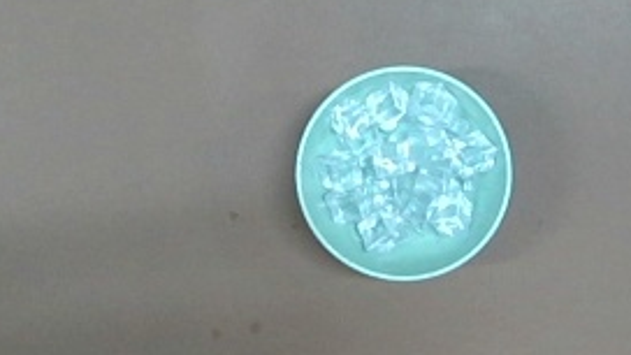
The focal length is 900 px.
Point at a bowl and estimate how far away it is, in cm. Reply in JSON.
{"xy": [307, 182], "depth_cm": 58.1}
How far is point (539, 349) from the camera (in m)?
0.616
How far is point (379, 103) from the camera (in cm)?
57.2
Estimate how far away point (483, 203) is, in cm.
56.9
